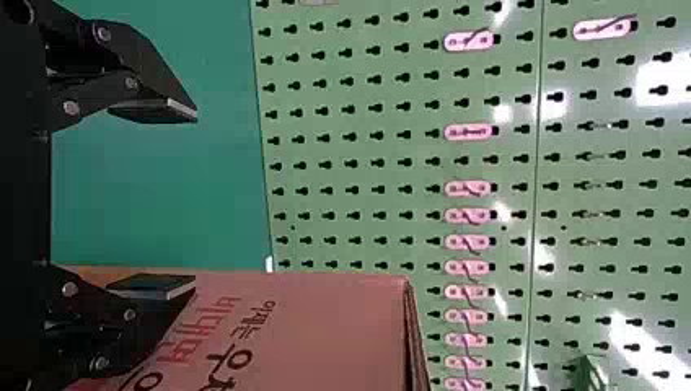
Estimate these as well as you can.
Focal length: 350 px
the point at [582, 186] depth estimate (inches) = 23.6
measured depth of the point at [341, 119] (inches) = 25.5
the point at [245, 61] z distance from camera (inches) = 25.9
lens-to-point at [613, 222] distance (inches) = 23.5
